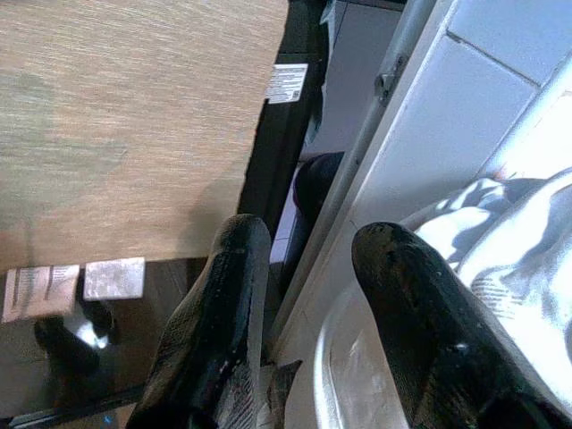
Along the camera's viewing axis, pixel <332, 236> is 541 mm out.
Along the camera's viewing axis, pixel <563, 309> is 159 mm out.
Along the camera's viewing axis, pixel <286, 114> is 437 mm out.
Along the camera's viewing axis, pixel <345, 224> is 515 mm out.
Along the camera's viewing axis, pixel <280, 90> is 412 mm out.
